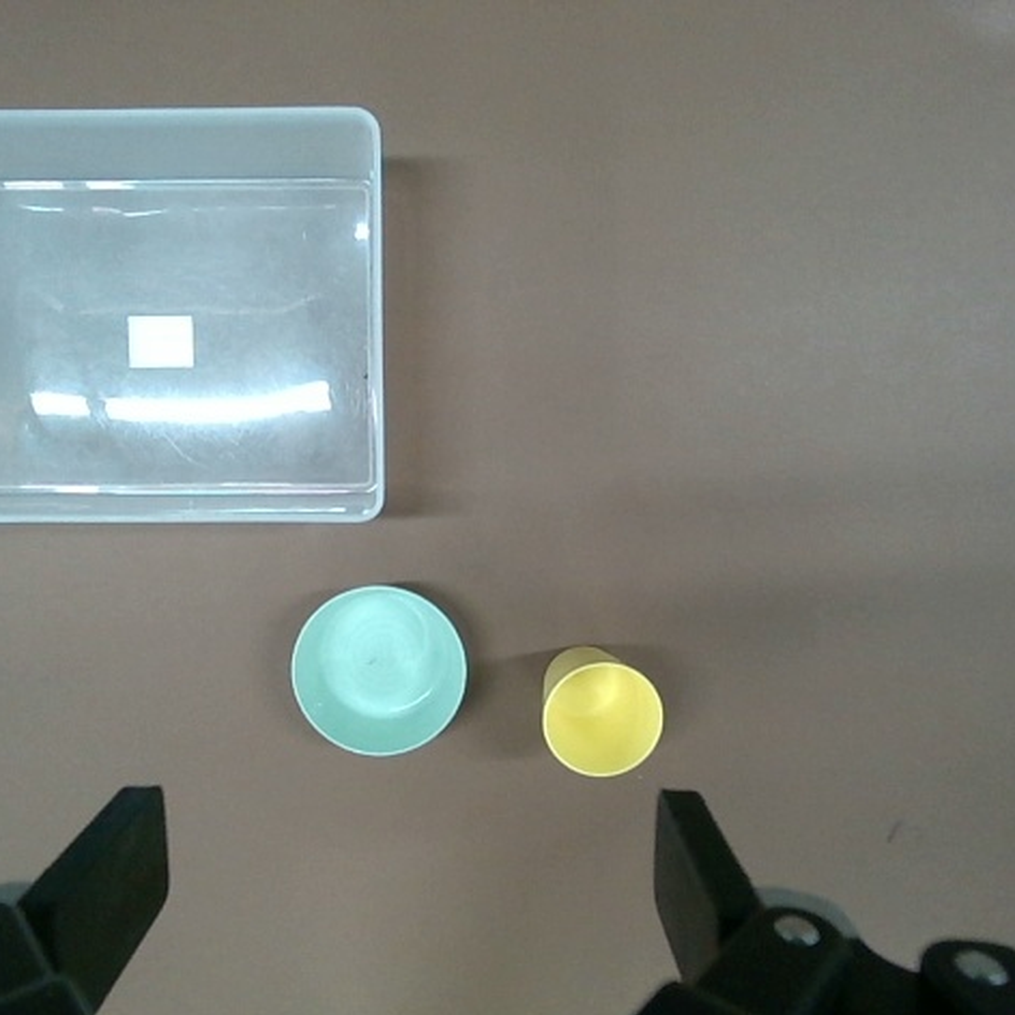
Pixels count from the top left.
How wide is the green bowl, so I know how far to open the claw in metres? Best guess: 0.122 m.
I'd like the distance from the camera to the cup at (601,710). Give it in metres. Around 0.608 m.
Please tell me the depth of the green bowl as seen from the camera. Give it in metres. 0.612 m, roughly.
